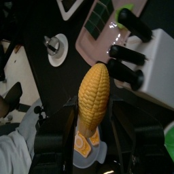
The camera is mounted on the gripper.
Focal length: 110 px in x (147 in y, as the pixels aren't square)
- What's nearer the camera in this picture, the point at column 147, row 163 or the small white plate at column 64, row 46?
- The point at column 147, row 163
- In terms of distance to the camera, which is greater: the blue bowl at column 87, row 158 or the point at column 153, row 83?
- The blue bowl at column 87, row 158
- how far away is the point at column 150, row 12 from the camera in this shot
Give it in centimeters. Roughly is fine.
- 28 cm
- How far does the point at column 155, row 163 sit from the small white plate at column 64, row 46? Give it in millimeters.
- 415 mm
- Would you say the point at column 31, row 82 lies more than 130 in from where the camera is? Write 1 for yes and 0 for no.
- 0
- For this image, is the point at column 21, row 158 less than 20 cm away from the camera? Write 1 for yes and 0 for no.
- 0
